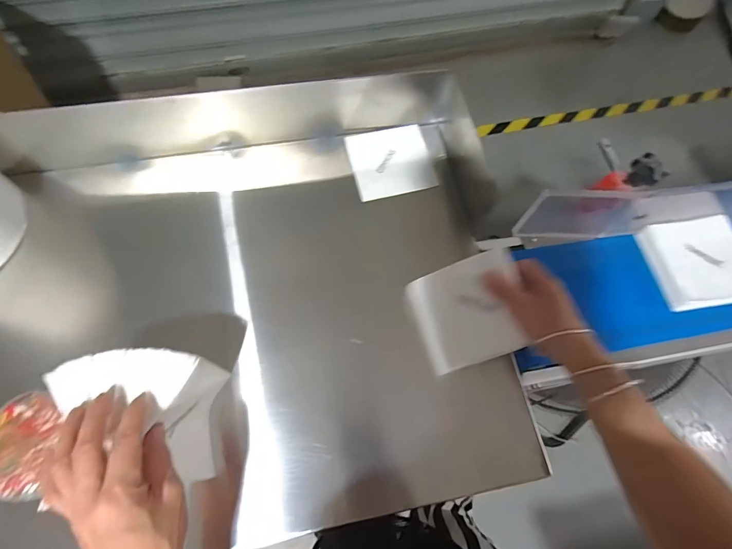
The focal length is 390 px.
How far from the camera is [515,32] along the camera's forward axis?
2.066 m

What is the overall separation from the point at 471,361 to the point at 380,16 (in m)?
2.192

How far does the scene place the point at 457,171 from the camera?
0.556 m

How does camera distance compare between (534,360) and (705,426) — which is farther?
(705,426)

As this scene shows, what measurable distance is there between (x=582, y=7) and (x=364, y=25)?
1077 mm

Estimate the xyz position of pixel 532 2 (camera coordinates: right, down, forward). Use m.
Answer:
(0.821, -1.341, 1.934)

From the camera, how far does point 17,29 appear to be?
4.621ft

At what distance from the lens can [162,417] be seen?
33.2cm

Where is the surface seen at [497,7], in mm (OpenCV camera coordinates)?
(668, -1353, 1985)

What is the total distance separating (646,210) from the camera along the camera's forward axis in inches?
20.22

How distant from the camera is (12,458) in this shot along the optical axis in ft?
1.086

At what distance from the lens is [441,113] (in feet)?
1.975

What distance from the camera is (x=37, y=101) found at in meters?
1.066

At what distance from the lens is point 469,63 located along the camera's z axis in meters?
2.269

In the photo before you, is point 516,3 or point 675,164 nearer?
point 675,164

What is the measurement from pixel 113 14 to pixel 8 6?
323mm

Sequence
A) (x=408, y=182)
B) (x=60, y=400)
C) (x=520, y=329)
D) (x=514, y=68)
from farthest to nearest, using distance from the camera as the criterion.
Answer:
(x=514, y=68)
(x=408, y=182)
(x=520, y=329)
(x=60, y=400)

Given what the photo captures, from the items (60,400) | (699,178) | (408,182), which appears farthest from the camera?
(699,178)

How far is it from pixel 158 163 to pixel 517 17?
1904mm

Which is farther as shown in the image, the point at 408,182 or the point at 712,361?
the point at 712,361

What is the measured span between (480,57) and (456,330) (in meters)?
2.257

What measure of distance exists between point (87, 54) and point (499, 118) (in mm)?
2130

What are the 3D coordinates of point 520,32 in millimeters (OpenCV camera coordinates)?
(810, -1271, 2054)
